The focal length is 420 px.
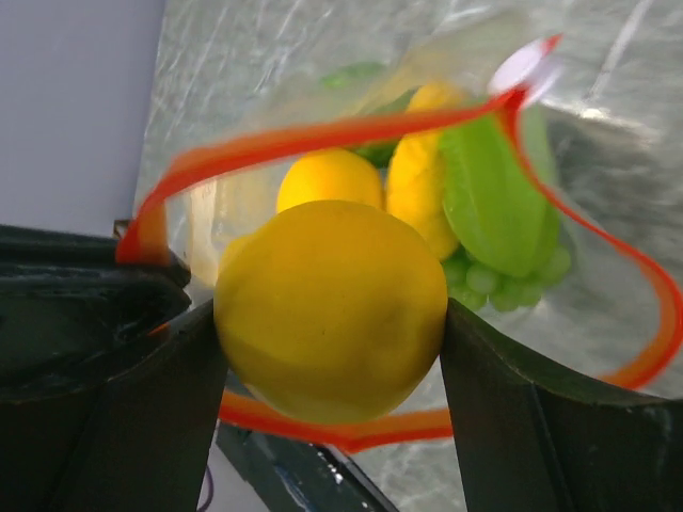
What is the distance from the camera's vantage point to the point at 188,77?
1.613 feet

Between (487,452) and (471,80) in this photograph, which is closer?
(487,452)

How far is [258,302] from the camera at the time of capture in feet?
0.370

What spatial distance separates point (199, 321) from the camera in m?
0.115

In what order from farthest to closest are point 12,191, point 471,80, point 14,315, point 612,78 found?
point 12,191
point 471,80
point 612,78
point 14,315

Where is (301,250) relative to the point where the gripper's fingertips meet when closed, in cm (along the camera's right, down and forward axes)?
(-0.8, -1.9, -3.5)

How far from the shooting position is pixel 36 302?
0.086 m

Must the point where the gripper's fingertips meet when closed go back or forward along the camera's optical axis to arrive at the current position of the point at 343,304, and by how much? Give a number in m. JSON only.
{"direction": "back", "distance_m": 0.037}

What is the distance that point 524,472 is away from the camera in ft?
0.242

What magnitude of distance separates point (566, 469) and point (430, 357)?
0.064m

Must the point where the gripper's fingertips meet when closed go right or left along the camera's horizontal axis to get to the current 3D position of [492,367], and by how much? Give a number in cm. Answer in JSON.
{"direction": "right", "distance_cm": 3.6}

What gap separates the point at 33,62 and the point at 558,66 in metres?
0.550

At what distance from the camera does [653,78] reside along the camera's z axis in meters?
0.214

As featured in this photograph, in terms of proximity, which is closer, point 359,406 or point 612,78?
point 359,406

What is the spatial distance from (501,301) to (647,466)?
19.0 cm

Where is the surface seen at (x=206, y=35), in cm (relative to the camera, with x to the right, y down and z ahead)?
(-15.9, -24.2, 46.1)

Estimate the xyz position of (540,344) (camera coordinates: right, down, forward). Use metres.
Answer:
(0.121, 0.057, 0.263)

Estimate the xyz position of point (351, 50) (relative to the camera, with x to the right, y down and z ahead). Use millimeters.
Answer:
(2, -163, 336)

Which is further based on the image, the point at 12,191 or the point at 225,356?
the point at 12,191

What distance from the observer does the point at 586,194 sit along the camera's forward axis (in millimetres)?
239

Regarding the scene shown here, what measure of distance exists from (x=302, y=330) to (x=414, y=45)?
0.855 ft

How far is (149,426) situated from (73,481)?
21 mm

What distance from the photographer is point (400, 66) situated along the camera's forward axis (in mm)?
306

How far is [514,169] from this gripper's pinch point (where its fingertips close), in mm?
119

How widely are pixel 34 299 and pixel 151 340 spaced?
0.025m

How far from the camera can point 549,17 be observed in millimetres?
243

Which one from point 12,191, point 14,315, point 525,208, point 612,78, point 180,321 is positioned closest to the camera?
point 14,315
